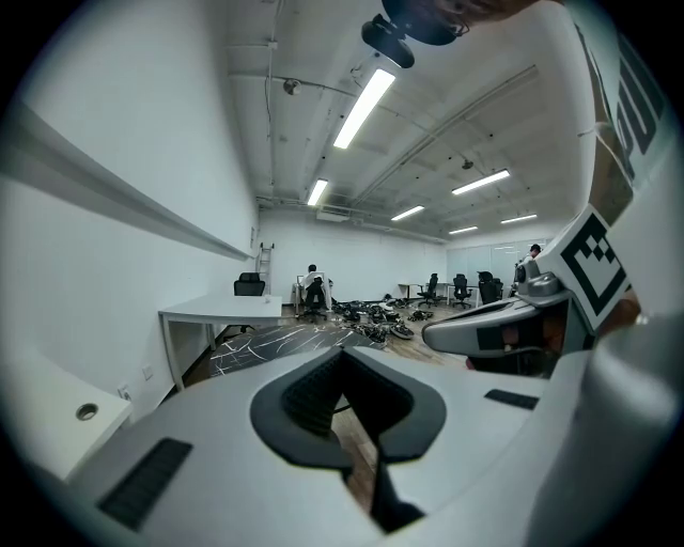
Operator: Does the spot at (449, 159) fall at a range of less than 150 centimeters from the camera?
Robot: no
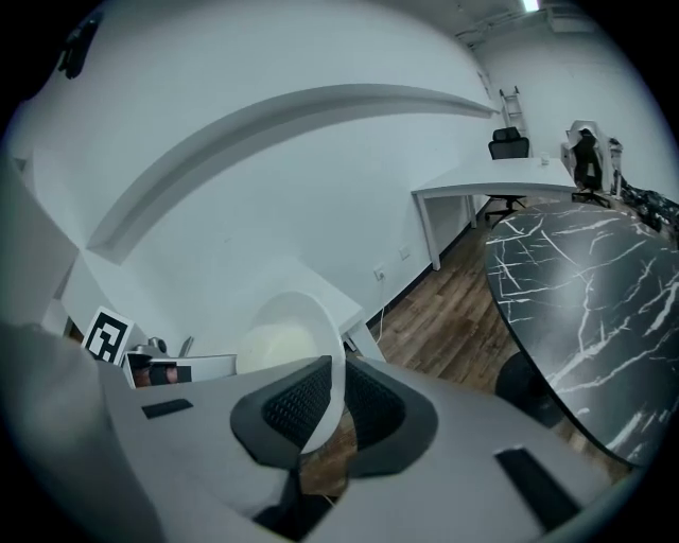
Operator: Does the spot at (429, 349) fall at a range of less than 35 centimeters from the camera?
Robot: no
